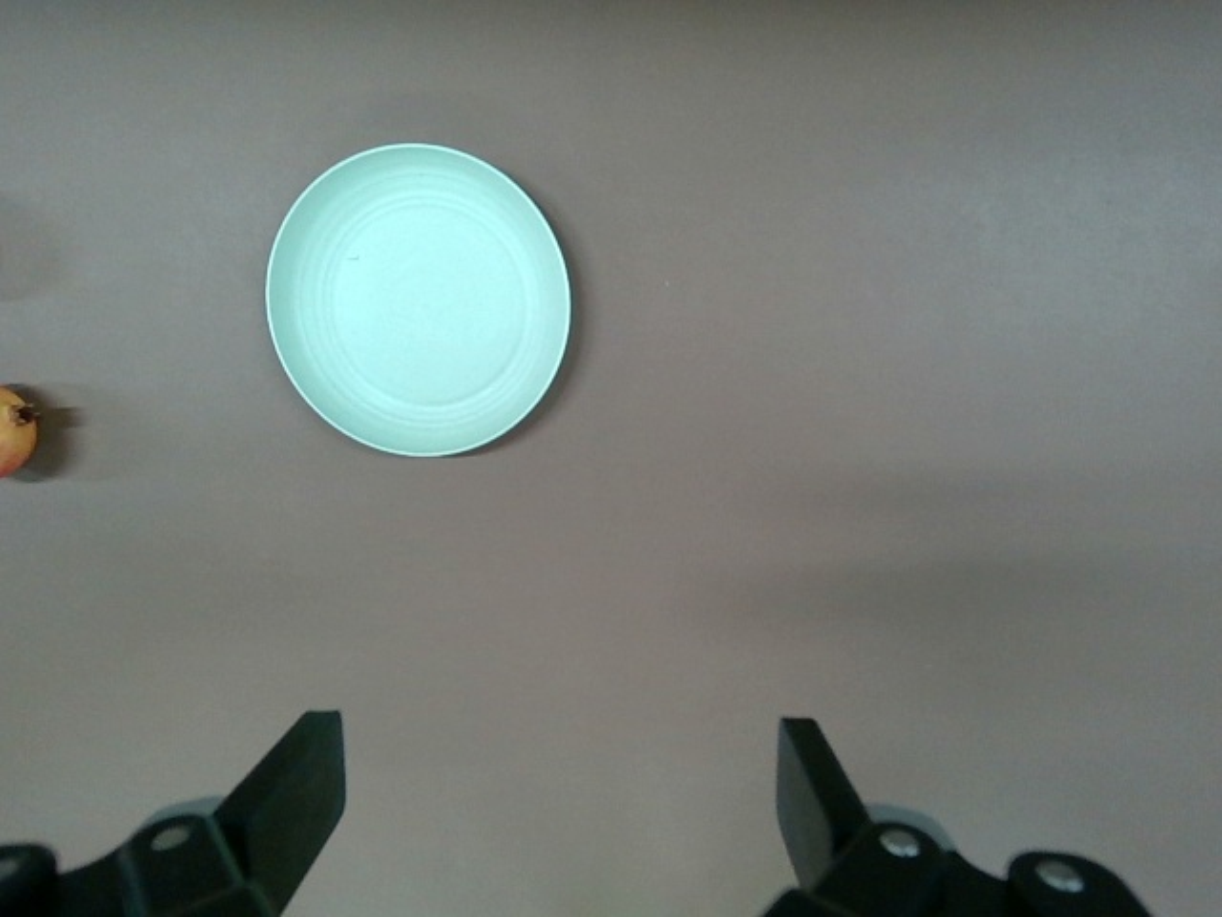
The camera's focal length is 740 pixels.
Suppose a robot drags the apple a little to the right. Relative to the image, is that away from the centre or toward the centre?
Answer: toward the centre
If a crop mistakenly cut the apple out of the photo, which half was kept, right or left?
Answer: right
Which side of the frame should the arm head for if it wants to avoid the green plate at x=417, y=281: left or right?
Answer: right
